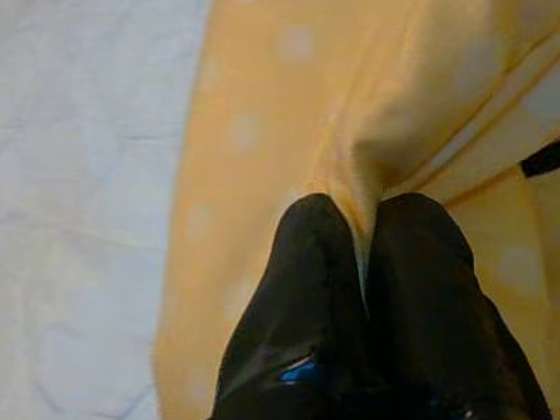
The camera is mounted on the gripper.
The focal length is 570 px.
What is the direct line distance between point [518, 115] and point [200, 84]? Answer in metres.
0.089 m
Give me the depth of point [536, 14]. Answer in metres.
0.091 m
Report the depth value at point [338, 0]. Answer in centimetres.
13.2 cm
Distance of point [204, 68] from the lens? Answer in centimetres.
15.6 cm
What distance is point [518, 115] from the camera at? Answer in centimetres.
9.7 cm
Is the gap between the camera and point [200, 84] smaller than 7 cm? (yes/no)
no
